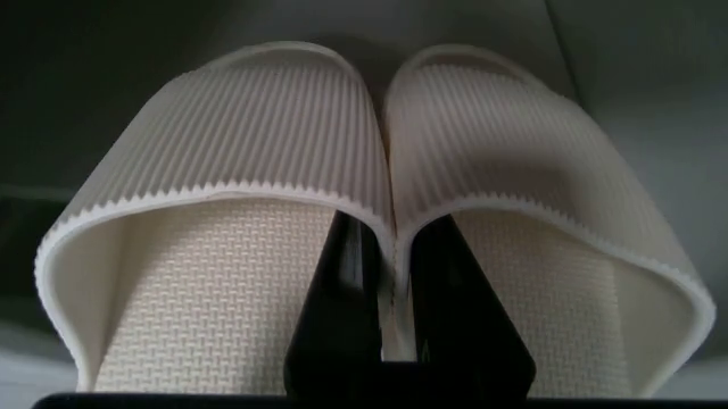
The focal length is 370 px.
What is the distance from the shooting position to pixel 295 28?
0.298 m

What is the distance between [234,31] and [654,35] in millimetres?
332

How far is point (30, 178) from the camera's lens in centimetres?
21.2

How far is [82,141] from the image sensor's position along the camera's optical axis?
9.09 inches

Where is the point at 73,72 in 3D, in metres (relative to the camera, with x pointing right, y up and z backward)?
(-0.208, 0.093, -0.267)

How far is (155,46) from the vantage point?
0.910 ft

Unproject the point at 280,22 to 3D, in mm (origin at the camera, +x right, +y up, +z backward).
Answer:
(-64, 143, -294)

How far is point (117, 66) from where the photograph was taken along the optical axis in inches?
10.61

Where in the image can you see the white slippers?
(263, 148)

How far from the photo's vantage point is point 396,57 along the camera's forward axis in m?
0.310

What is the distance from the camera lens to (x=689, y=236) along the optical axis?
0.804 ft

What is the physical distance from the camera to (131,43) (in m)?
0.280
